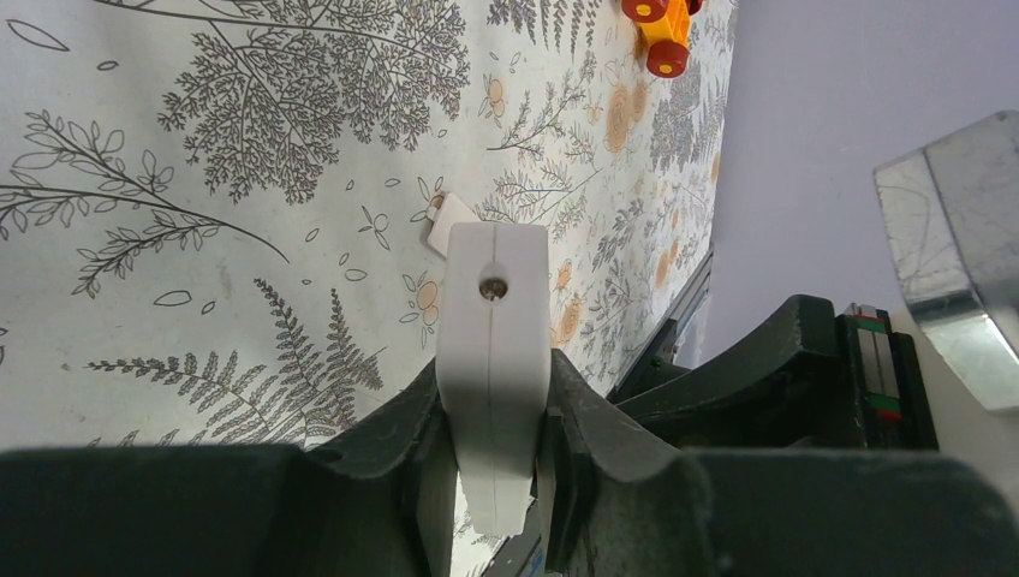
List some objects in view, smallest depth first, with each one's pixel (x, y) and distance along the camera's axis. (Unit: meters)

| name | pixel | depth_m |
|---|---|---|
| white plastic object | [493, 358] | 0.092 |
| white plastic object | [452, 210] | 0.216 |

